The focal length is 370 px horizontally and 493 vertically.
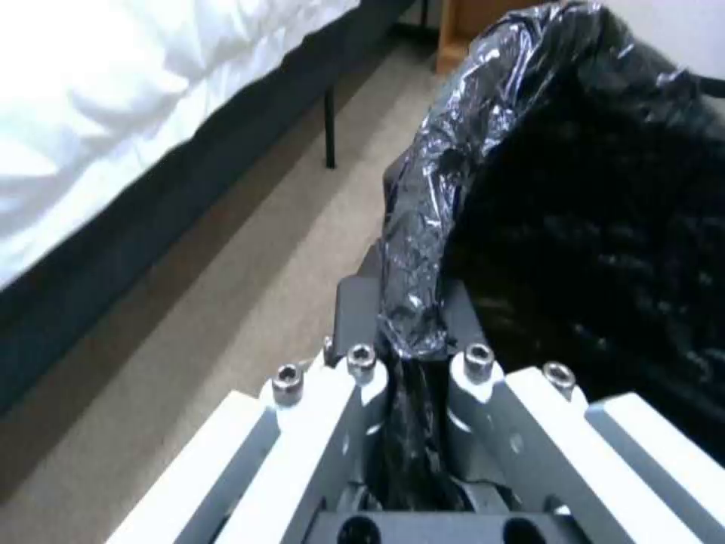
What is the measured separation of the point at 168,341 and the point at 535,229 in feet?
2.109

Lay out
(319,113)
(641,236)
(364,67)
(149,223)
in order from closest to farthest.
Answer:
(641,236)
(149,223)
(319,113)
(364,67)

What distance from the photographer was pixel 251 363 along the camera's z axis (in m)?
0.635

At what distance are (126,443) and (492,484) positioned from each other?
613mm

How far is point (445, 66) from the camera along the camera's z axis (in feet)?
4.802

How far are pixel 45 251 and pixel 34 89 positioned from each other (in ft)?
0.337

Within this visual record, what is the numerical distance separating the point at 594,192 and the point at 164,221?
47.3 centimetres

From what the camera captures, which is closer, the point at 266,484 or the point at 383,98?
the point at 266,484

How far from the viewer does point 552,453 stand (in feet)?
0.223

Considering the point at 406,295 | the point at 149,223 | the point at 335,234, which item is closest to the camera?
the point at 406,295

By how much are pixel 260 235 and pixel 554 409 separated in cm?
81.6

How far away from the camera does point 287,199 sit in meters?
0.926

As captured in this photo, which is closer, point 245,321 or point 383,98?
point 245,321

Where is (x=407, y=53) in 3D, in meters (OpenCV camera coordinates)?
(0.199, -0.708, 1.614)

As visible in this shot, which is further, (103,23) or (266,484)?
(103,23)

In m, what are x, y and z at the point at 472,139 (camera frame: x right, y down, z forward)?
(0.035, -0.030, 0.116)

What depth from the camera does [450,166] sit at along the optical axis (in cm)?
11.3

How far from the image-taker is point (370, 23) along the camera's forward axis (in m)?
1.000

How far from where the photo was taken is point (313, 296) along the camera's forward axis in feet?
2.413

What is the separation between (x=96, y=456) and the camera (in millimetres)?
531

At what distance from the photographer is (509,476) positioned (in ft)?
0.269

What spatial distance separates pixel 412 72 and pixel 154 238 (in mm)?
1255

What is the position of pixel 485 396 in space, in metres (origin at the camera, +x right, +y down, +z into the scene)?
(0.029, 0.022, 0.087)
